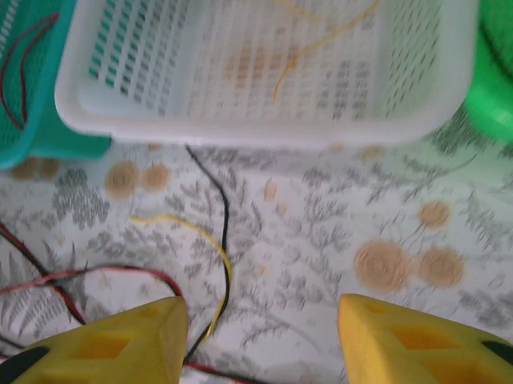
To center the gripper on the white basket at 170,71, go left or right?
Options: left | right
-> left
To center the gripper on the teal basket at 45,138, go left or right?
Options: left | right
-> left
To center the gripper on the green basket at 489,103, go left or right?
Options: right | left
-> right
Looking down the gripper's axis, how far ahead of the tips is the teal basket at 45,138?
Options: 32.9 cm | 17.0 cm
-> 17.0 cm
I want to know how far the green basket at 489,103 is from the camera.
Options: 14.9 cm | 21.0 cm | 29.6 cm
-> 14.9 cm
